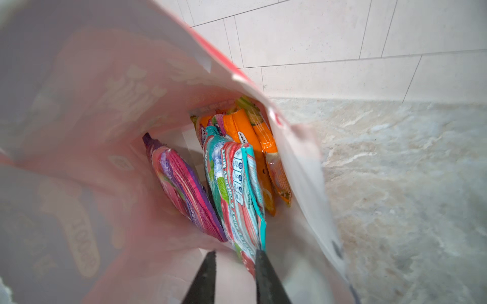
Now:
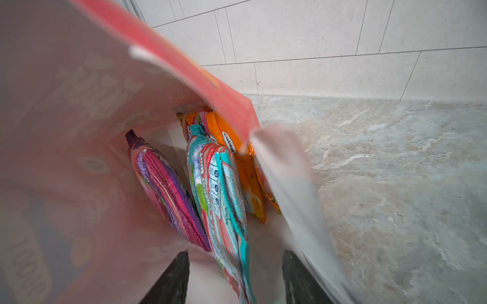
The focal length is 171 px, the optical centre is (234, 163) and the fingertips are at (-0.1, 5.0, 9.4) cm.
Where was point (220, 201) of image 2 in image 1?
[244, 189]
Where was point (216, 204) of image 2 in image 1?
[239, 192]
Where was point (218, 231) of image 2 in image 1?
[239, 216]
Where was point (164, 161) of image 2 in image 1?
[184, 160]
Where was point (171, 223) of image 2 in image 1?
[188, 216]
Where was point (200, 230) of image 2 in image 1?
[216, 222]
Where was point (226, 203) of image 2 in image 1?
[249, 190]
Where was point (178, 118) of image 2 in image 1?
[191, 120]
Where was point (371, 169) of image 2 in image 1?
[374, 166]
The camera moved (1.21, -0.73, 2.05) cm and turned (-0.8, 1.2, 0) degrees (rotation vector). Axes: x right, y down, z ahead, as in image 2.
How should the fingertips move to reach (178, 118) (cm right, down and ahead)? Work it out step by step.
Same point in image 1: (191, 120)
Lens distortion: small
With the camera's turn undone = (191, 120) rotated by (0.8, -1.2, 0) degrees = (187, 117)
Disparity in x = 187 - 178 = 9 px, too small to triangulate
Estimated depth ≈ 24.1 cm
Right of the camera ≈ -8.0 cm
Down from the camera ≈ -6.0 cm
From the fingertips = (right, down, depth) - fingertips = (-8.0, -6.0, 24.1) - (-0.1, 5.0, 9.4) = (-7.9, -11.0, 14.7) cm
Would the fingertips close on that exact spot? no
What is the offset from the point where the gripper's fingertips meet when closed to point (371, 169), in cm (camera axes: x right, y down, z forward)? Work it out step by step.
Same point in image 1: (374, 166)
Lens distortion: small
With the camera's turn undone = (374, 166) rotated by (0.8, -1.2, 0) degrees = (368, 164)
Disparity in y = 164 - 169 = -5 px, too small to triangulate
Estimated depth ≈ 25.2 cm
Right of the camera = (x - centre x) · depth / focal length = (371 - 234) · 25.2 / 171 = 20.2 cm
Down from the camera = (y - centre y) · depth / focal length = (169 - 163) · 25.2 / 171 = 0.9 cm
From the fingertips = (right, down, depth) - fingertips = (20.2, 0.9, 25.2) - (-0.1, 5.0, 9.4) = (20.3, -4.1, 15.8) cm
Would the fingertips close on that exact spot? no
